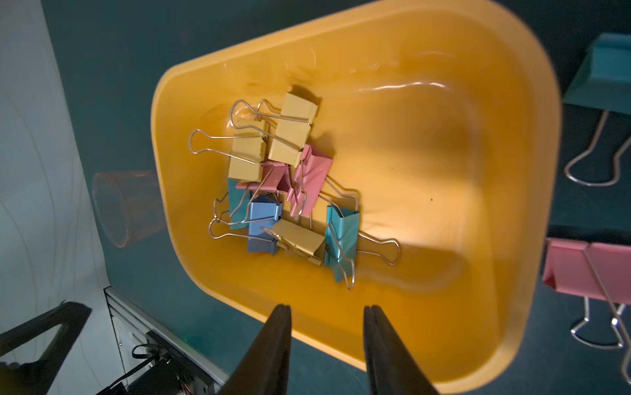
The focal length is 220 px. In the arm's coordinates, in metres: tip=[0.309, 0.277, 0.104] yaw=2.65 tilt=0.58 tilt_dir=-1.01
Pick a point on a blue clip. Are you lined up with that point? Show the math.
Blue clip: at (266, 207)
Going straight down, the gripper lands at: (379, 245)
Error right in the picture ≈ -0.099 m
Error up in the picture ≈ 0.018 m
Picture right, in the arm's axes = (cos(yaw), sin(yaw)) = (cos(2.65), sin(2.65)) = (-0.882, 0.472)
Picture up, in the arm's axes = (-sin(yaw), cos(yaw)) = (-0.472, -0.882)
Move = error right · picture right + error up · picture up = -0.099 · (-0.882, 0.472) + 0.018 · (-0.472, -0.882) = (0.079, -0.063) m
New position = tip + move = (0.309, 0.277) + (0.079, -0.063) = (0.388, 0.214) m
Length of the move = √(0.079² + (-0.063)²) = 0.101 m
Lined up (within 0.02 m)? 0.101 ≥ 0.02, so no
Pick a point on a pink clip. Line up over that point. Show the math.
Pink clip: at (316, 162)
Going straight down, the gripper lands at: (379, 245)
Error right in the picture ≈ -0.046 m
Error up in the picture ≈ 0.058 m
Picture right, in the arm's axes = (cos(yaw), sin(yaw)) = (cos(2.65), sin(2.65)) = (-0.882, 0.472)
Picture up, in the arm's axes = (-sin(yaw), cos(yaw)) = (-0.472, -0.882)
Move = error right · picture right + error up · picture up = -0.046 · (-0.882, 0.472) + 0.058 · (-0.472, -0.882) = (0.013, -0.073) m
New position = tip + move = (0.309, 0.277) + (0.013, -0.073) = (0.322, 0.204) m
Length of the move = √(0.013² + (-0.073)²) = 0.074 m
Lined up to begin with (within 0.02 m)? 0.074 ≥ 0.02, so no
